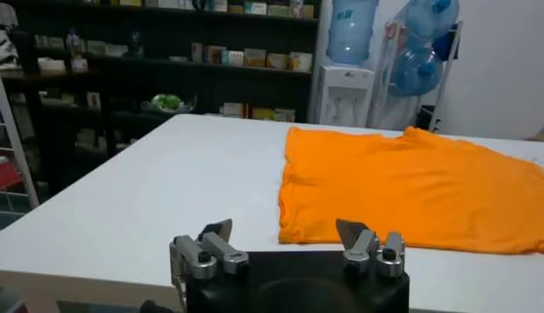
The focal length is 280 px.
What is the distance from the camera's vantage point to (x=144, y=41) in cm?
185.2

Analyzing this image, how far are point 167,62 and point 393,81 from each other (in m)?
1.439

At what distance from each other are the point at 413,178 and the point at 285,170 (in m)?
0.235

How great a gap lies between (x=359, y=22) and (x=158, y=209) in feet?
5.425

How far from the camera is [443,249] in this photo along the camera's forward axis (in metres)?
0.333

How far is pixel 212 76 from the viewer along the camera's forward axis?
6.707 ft

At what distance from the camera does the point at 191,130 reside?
26.85 inches

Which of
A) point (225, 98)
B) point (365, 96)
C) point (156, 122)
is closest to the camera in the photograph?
point (365, 96)

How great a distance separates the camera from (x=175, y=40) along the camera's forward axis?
1993 mm

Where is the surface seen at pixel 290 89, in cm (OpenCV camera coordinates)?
(11.5, -50.8, 204.7)

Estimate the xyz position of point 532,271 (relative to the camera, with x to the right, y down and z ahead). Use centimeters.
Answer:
(28.7, 12.5, 30.9)

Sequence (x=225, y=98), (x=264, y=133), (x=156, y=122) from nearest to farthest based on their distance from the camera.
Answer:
(x=264, y=133), (x=156, y=122), (x=225, y=98)

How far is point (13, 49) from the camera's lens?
1383 millimetres

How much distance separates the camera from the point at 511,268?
0.311 m

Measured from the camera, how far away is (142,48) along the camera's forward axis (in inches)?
73.15

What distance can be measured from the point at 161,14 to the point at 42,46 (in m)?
0.890

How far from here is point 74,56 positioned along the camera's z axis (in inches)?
65.92

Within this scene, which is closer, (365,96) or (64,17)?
(365,96)

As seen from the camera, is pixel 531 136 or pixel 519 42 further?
pixel 531 136

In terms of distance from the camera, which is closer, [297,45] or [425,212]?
[425,212]

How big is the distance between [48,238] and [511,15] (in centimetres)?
254.5

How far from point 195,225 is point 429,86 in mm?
1679

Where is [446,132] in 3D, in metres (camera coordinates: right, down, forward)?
(1.311, -0.205, 2.111)
